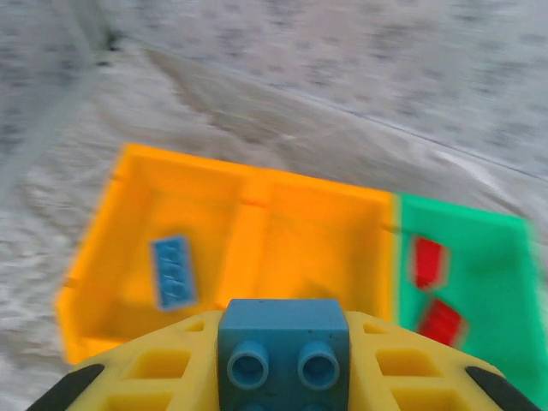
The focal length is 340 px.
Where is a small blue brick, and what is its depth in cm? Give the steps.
Pixel: (172, 254)
Opposite edges: (167, 238), (179, 307)
Size in pixels = √((179 − 167)² + (307 − 238)²) = 70 px
Actual size ≈ 6.4 cm
Depth = focal length × actual size ÷ size in pixels = 340 × 6.4 ÷ 70 = 31.1 cm
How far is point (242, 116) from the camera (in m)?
0.412
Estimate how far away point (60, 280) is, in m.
0.315
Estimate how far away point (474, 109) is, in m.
0.377
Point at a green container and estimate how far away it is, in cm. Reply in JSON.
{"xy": [491, 284], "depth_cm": 30.9}
